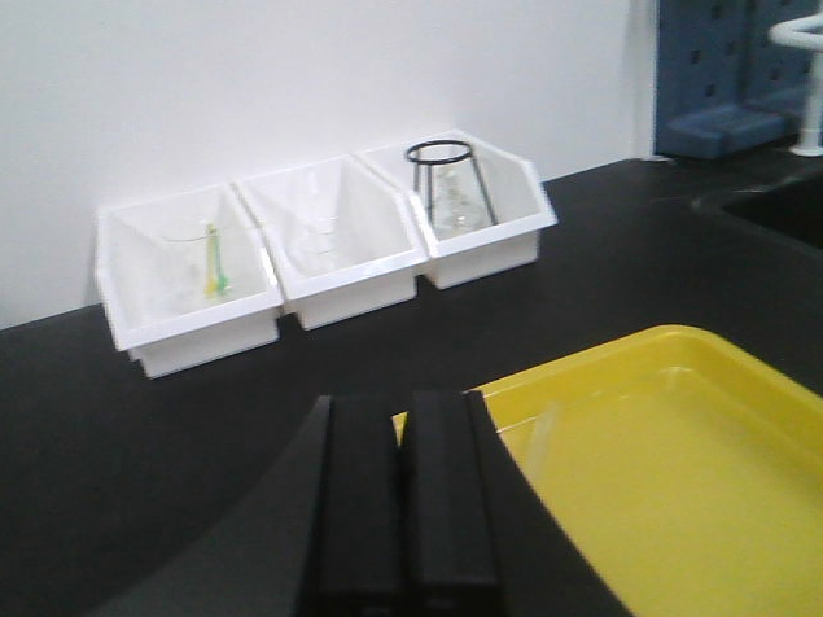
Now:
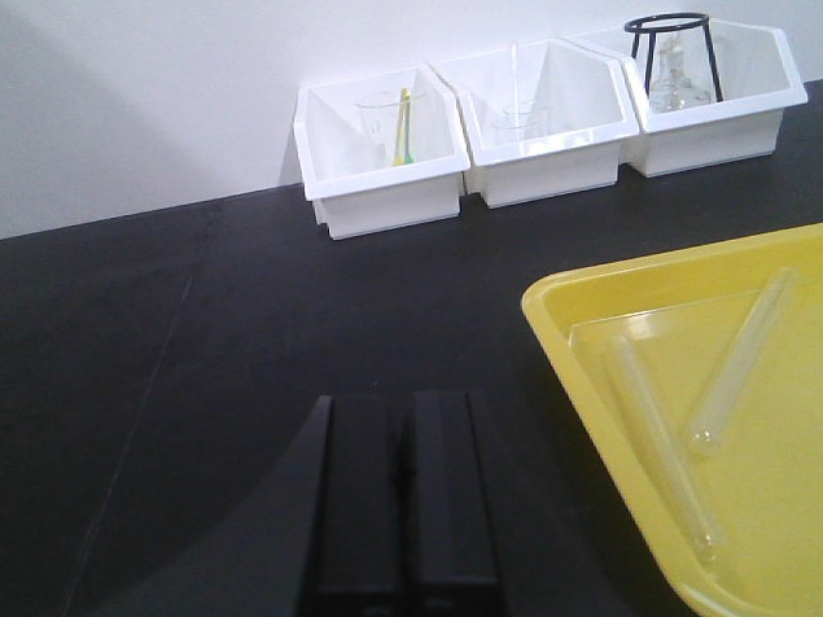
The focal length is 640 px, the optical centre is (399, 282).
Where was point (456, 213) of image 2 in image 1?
[275, 339]
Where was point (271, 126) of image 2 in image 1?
[70, 251]
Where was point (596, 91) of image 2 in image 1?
[389, 217]
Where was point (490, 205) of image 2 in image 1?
[306, 328]
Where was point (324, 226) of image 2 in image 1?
[139, 363]
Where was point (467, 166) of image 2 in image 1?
[279, 301]
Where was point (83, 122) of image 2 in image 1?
out of view
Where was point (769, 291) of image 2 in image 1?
[536, 416]
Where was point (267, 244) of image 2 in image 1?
[78, 390]
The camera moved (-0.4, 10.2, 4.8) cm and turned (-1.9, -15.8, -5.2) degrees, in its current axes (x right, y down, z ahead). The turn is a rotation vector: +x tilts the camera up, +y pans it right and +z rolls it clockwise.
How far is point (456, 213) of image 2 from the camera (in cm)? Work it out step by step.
Same point in image 1: (275, 339)
Lens distortion: small
With the camera's turn undone = (275, 339) rotated by (1.9, 15.8, 5.2) degrees = (449, 314)
Parallax in y = 314 - 213 = 101 px
Pixels from centre = 314 - 282 = 32 px
Depth = (focal length × move down - pixels from centre × move ahead) / parallax = (640 × 10.2 - 32 × 4.8) / 101 = (6528 - 153.6) / 101 = 6374.4 / 101 = 63.1 cm
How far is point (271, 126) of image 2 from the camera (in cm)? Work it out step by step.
Same point in image 1: (70, 251)
Lens distortion: small
With the camera's turn undone = (70, 251) rotated by (1.9, 15.8, 5.2) degrees = (274, 214)
Parallax in y = 214 - 126 = 88 px
Pixels from centre = 214 - 282 = -68 px
Depth = (focal length × move down - pixels from centre × move ahead) / parallax = (640 × 10.2 - (-68) × 4.8) / 88 = (6528 - (-326.4)) / 88 = 6854.4 / 88 = 77.9 cm
